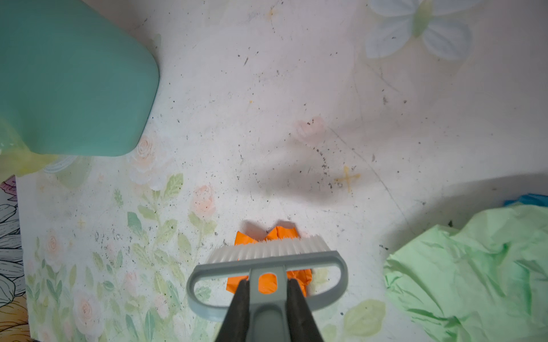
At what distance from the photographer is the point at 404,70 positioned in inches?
7.33

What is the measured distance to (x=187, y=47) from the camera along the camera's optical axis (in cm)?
28.9

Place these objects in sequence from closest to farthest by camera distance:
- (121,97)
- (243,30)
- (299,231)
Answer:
(299,231), (243,30), (121,97)

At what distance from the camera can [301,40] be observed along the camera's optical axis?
22.2 centimetres

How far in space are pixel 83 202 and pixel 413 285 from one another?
0.573 meters

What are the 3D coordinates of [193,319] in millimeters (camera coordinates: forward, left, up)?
(296, 116, -201)

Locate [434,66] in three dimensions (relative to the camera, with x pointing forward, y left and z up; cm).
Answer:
(17.8, -15.3, 9.9)

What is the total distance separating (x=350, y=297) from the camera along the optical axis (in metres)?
0.209

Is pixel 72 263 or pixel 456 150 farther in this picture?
pixel 72 263

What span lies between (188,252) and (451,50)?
37.9cm

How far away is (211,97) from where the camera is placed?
0.273 m

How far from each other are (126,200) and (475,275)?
0.469 metres

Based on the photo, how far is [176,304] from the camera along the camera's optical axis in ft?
1.013

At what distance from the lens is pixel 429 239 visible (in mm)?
161

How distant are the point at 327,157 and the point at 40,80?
31.2 cm

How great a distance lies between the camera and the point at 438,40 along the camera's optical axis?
6.94 inches

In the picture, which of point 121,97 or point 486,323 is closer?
point 486,323
